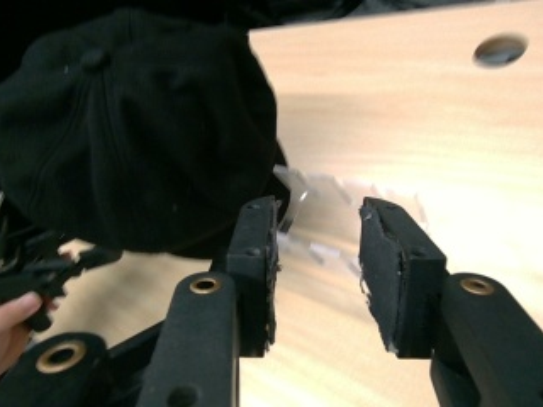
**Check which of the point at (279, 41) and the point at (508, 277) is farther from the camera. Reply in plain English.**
From the camera's viewpoint, the farther of the point at (279, 41) and the point at (508, 277) is the point at (279, 41).

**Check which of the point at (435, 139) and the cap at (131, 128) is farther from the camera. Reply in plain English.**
From the camera's viewpoint, the farther of the point at (435, 139) and the cap at (131, 128) is the point at (435, 139).

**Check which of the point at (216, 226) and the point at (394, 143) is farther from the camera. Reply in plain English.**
From the camera's viewpoint, the farther of the point at (216, 226) and the point at (394, 143) is the point at (394, 143).

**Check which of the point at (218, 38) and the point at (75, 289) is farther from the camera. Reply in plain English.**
From the camera's viewpoint, the farther of the point at (218, 38) and the point at (75, 289) is the point at (75, 289).

